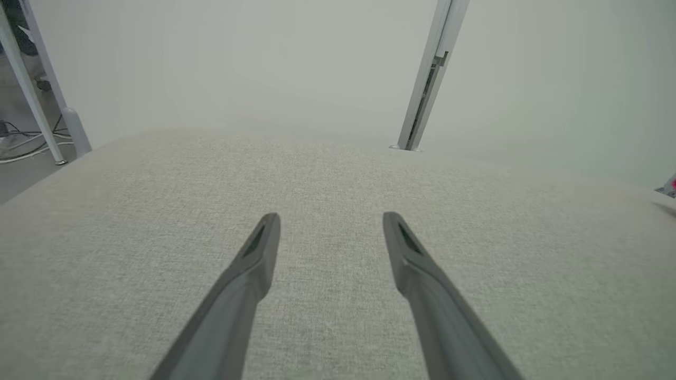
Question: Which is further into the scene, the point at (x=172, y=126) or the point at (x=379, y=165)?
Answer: point at (x=172, y=126)

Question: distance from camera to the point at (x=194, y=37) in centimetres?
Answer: 64.3

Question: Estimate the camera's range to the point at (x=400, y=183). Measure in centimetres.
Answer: 33.1

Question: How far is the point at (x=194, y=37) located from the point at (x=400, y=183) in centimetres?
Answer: 67.6

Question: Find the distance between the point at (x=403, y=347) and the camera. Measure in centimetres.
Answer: 16.6

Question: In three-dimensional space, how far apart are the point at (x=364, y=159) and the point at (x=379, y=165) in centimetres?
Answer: 3.0

